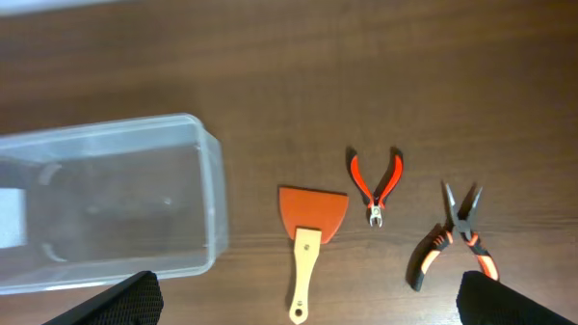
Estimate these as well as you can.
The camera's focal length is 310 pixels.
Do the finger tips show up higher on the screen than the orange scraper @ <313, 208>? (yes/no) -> no
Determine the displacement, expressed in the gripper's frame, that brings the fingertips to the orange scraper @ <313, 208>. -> 0.9 centimetres to the right, 15.8 centimetres down, 30.8 centimetres forward
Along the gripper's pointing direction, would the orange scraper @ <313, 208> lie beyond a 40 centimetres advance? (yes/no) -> no
